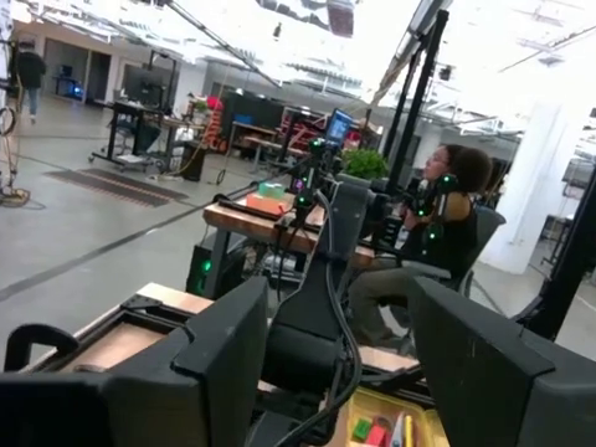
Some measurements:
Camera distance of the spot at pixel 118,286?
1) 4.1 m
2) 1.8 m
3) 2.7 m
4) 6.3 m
3)
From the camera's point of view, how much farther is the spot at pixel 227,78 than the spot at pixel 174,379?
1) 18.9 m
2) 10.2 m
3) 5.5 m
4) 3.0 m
3)
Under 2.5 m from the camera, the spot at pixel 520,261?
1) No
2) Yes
1)
